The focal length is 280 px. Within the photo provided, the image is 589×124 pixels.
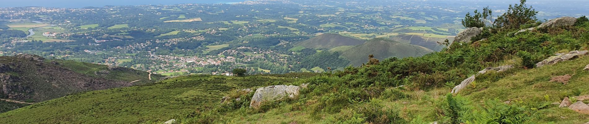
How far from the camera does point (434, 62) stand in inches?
595

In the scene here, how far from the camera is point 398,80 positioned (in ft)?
45.3

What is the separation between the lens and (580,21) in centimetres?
2008

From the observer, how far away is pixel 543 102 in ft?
22.5

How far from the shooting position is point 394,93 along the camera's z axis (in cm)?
1144

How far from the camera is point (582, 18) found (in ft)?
67.7

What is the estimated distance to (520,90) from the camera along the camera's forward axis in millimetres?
8336

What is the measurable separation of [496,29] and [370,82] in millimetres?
16354

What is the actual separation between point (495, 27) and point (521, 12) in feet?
13.9

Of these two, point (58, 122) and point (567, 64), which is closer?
point (567, 64)

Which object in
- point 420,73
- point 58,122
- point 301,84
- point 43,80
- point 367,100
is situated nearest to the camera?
point 367,100

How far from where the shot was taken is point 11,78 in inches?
2007

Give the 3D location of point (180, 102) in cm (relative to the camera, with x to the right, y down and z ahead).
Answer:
(-1180, 420, 2953)

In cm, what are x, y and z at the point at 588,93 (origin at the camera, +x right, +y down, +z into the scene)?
(713, 76, 690)

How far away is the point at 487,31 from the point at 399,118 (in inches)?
781

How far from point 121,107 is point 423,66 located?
29.4 m

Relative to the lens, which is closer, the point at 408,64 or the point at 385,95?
the point at 385,95

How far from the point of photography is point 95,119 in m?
26.6

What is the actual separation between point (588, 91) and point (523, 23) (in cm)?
2455

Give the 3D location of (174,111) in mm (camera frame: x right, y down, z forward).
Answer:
(-10699, 4443, 25391)

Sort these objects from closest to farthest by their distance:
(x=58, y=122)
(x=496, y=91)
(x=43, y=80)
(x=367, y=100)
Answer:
(x=496, y=91) < (x=367, y=100) < (x=58, y=122) < (x=43, y=80)

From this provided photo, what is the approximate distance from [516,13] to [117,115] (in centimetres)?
3952

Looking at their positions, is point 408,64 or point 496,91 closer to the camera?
point 496,91
